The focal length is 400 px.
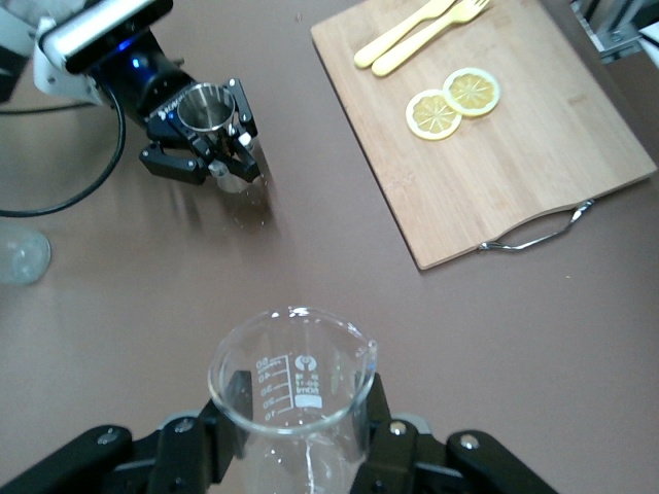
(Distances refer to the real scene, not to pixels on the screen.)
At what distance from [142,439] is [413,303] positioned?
31.5 centimetres

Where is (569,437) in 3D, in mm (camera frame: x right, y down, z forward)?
(207, 164, 343)

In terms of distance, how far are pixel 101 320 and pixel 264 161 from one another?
268 millimetres

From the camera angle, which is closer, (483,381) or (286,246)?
(483,381)

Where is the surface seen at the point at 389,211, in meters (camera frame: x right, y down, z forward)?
(0.062, -0.040, 0.427)

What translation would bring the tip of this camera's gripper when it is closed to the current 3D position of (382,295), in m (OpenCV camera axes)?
(0.062, -0.012, 0.242)

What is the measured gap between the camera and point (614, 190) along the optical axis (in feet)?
1.234

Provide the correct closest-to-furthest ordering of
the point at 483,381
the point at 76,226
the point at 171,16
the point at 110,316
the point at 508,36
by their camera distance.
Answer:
the point at 483,381 < the point at 508,36 < the point at 110,316 < the point at 76,226 < the point at 171,16

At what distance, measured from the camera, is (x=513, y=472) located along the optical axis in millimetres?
95

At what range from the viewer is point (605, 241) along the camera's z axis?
0.376m

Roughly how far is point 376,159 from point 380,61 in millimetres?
117

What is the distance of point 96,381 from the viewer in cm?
44.7

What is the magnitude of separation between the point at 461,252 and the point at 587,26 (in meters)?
0.286

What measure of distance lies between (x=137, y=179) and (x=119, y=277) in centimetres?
12.6

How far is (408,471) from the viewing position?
8.9 cm

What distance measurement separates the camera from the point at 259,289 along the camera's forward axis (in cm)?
43.4

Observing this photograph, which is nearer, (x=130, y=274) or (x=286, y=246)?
(x=286, y=246)

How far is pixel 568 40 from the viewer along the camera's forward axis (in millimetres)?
429

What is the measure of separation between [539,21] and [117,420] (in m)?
0.631

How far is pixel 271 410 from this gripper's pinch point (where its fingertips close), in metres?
0.024

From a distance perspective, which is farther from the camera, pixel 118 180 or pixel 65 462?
pixel 118 180

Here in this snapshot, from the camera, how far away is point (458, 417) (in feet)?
1.195

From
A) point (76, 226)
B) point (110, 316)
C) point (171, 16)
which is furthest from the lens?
point (171, 16)

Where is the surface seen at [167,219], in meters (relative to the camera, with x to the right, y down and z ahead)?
(-0.199, -0.035, 0.481)

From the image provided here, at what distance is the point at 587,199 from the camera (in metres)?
0.373

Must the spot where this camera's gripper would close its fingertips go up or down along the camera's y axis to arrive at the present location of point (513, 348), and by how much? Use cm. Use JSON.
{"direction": "down", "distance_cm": 3.3}

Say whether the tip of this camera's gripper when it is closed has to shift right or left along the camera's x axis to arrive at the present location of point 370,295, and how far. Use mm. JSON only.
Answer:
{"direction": "right", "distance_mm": 50}
